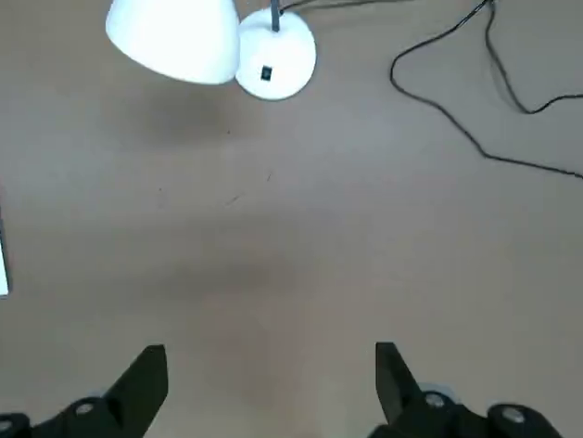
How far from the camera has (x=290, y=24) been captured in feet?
1.794

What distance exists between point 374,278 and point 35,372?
2.130 ft

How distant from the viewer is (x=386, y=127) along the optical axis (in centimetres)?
59.0

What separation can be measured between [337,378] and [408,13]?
62.9 cm

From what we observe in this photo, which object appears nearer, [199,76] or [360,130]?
[199,76]

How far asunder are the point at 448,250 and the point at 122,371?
24.64 inches

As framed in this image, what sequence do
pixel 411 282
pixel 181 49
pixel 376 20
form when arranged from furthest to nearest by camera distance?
1. pixel 411 282
2. pixel 376 20
3. pixel 181 49

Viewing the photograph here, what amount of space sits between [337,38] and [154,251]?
1.549ft

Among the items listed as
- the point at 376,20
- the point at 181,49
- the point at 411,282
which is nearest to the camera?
the point at 181,49

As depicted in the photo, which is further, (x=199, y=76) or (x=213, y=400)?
(x=213, y=400)

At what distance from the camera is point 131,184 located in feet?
2.018

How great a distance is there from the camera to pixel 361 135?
593mm

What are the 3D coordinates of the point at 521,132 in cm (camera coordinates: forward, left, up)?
(58.4, -37.8, 14.3)

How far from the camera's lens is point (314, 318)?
636mm

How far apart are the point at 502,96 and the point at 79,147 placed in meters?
0.709

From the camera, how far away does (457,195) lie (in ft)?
1.970

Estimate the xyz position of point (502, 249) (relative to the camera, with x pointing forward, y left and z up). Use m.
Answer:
(0.609, -0.363, -0.052)

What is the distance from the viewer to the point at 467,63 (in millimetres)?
573

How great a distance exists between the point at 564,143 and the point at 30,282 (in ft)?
3.129

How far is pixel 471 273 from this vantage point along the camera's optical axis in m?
0.616

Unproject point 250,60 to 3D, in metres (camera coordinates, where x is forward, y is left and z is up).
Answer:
(0.554, 0.063, 0.244)

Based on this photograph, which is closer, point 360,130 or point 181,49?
point 181,49

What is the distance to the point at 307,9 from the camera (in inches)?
22.42
